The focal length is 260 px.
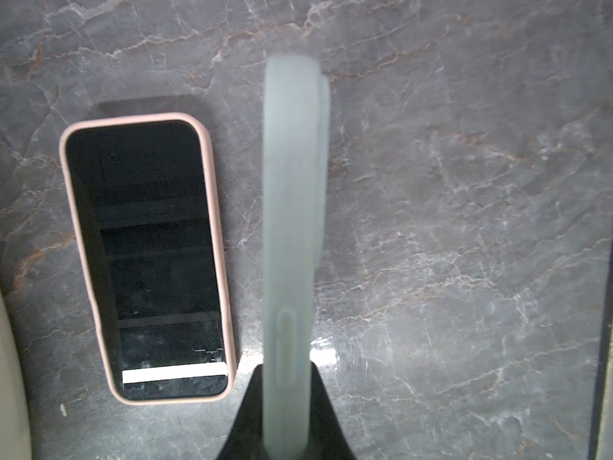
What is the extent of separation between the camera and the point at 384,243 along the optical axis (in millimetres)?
149

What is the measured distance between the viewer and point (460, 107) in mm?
139

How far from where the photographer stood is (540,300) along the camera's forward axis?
6.32 inches

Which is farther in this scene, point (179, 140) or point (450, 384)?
point (450, 384)

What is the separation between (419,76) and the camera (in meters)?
0.14

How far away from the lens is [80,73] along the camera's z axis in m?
0.12

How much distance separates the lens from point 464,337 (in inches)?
6.38

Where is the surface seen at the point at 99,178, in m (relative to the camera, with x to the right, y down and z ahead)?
(-0.108, -0.025, 0.125)

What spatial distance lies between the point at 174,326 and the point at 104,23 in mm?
153

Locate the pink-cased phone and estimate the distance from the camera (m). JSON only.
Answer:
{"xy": [146, 258], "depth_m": 0.134}

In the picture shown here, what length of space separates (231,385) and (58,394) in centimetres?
11.8

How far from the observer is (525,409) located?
0.17m

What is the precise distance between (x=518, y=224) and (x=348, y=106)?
0.11 meters

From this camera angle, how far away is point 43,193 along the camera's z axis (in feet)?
0.44

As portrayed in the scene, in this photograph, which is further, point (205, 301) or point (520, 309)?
point (520, 309)

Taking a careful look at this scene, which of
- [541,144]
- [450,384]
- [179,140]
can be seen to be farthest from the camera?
[450,384]

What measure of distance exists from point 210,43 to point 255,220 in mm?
87

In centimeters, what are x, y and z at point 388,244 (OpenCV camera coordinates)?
(4.5, 0.7, 14.9)
